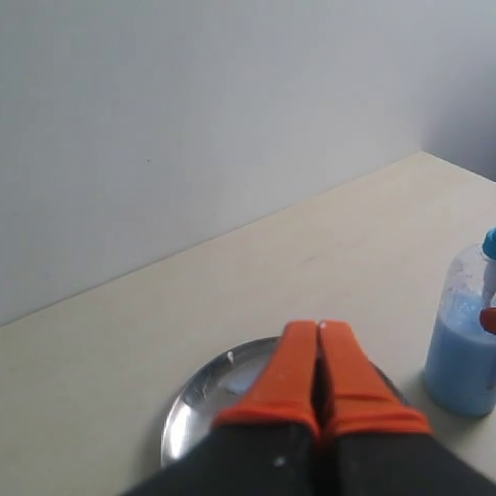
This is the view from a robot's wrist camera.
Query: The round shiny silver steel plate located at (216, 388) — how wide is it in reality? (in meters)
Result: 0.050 meters
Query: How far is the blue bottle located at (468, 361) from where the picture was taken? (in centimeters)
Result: 52.0 centimeters
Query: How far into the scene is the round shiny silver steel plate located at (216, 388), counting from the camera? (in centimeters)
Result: 57.6 centimeters
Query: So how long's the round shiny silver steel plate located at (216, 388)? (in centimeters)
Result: 16.7 centimeters
